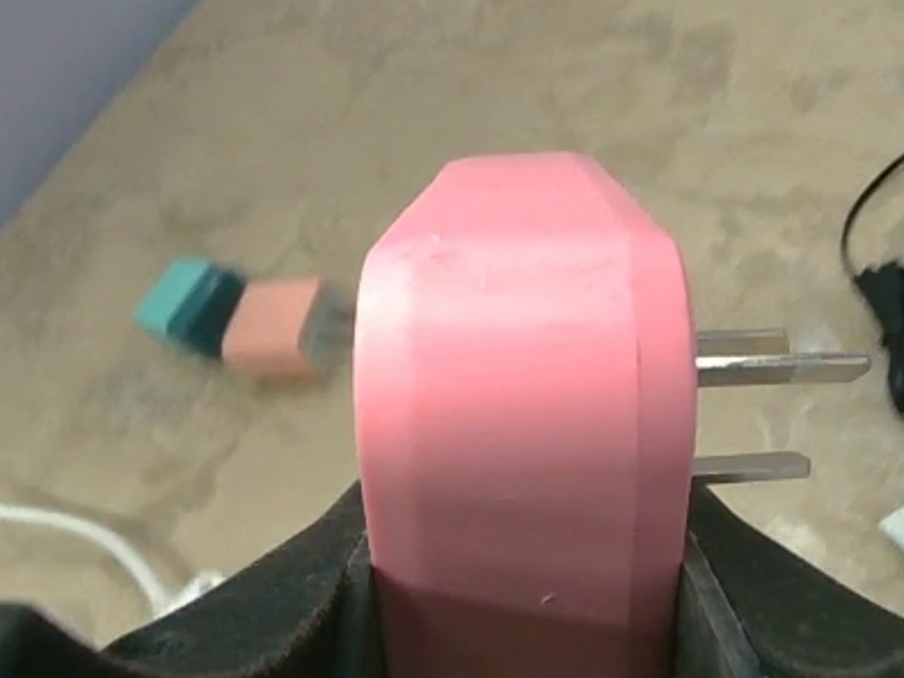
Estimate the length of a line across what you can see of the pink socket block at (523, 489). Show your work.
True span: about 3.0 cm
Endpoints: (362, 489), (687, 489)
Span in pixels = 687 - 362 = 325 px
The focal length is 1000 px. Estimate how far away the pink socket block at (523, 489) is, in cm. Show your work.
Depth = focal length * true span / span in pixels = 1000 * 3.0 / 325 = 9.2 cm
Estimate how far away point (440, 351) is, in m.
0.089
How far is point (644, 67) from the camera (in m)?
0.482
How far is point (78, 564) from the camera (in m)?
0.430
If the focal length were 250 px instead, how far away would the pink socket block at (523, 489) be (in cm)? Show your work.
Depth = focal length * true span / span in pixels = 250 * 3.0 / 325 = 2.3 cm
